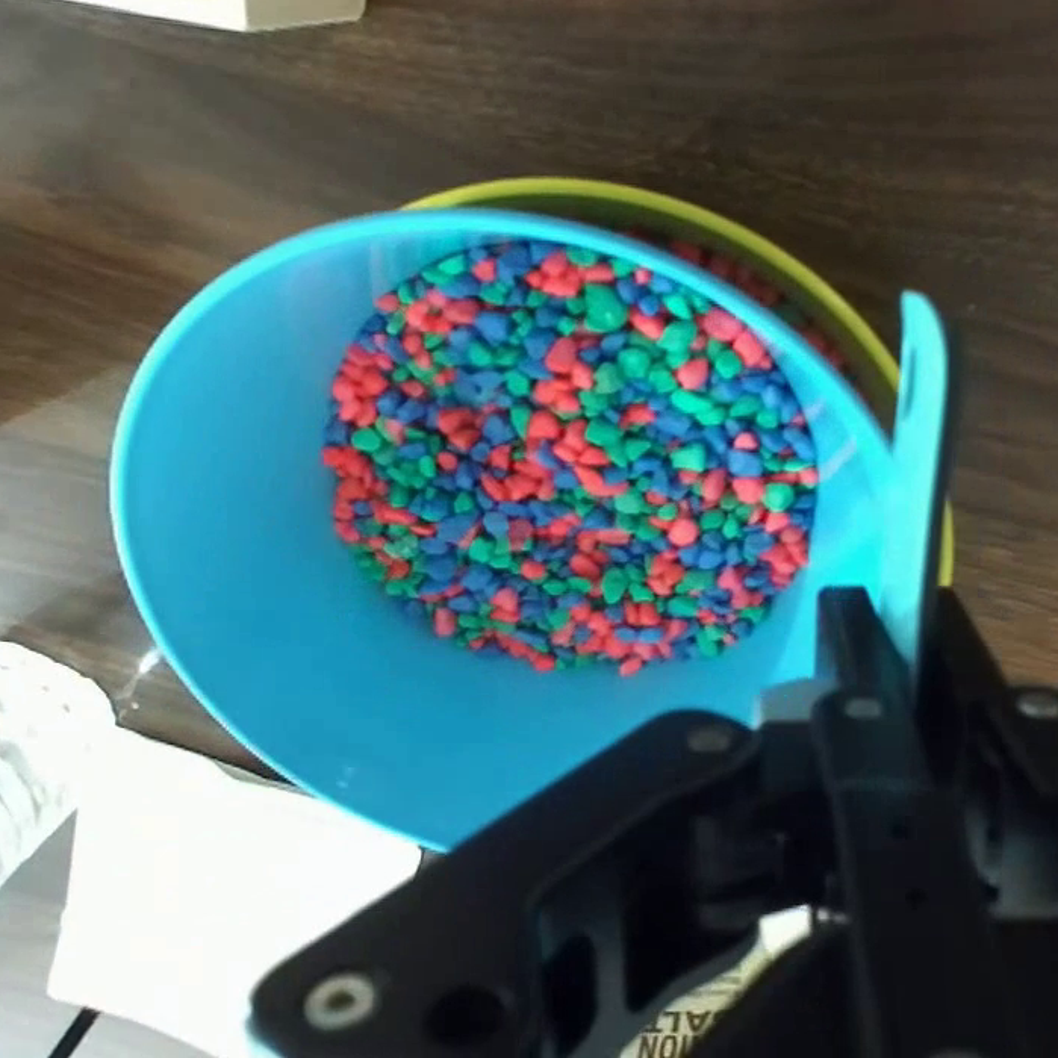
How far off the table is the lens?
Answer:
29.5 centimeters
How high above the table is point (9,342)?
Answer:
0.0 centimeters
